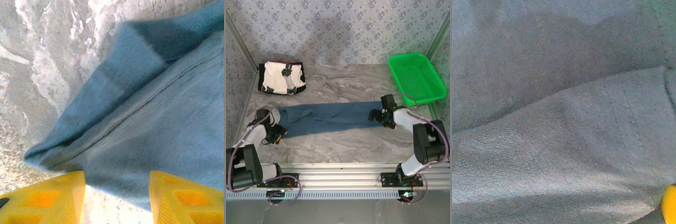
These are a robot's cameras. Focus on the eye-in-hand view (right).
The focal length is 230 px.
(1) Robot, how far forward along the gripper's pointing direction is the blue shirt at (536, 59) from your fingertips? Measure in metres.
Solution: ~0.030 m
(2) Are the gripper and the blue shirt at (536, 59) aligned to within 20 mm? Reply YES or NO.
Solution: NO
